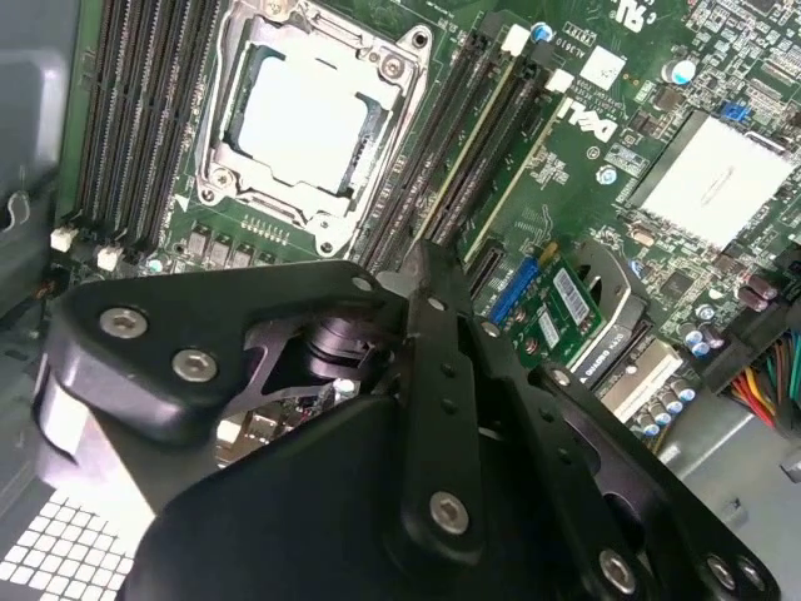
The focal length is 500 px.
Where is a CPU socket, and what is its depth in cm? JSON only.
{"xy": [316, 97], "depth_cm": 18.9}
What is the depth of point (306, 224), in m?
0.218
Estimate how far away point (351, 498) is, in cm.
6.6
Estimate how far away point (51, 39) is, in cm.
17.9
